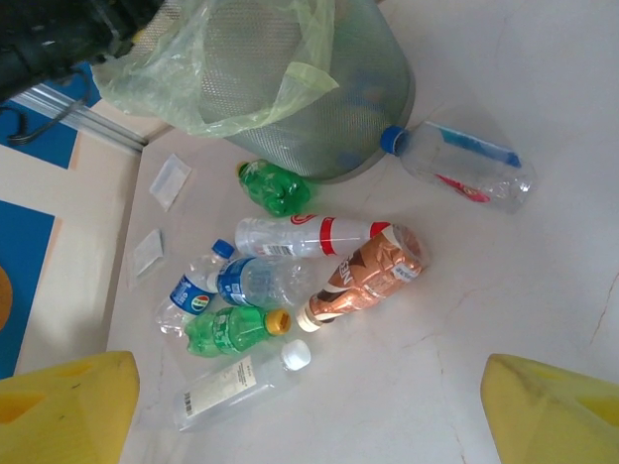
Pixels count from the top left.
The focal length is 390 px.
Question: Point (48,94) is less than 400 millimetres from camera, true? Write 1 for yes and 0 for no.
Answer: 0

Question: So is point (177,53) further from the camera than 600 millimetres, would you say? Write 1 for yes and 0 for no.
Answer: 0

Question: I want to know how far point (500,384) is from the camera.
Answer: About 87 millimetres from the camera.

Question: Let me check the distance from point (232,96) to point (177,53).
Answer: Close to 60 millimetres.

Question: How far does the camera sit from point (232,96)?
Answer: Approximately 318 millimetres.

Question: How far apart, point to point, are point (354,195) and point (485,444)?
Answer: I get 293 millimetres.

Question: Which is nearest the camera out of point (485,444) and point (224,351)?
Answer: That's point (485,444).

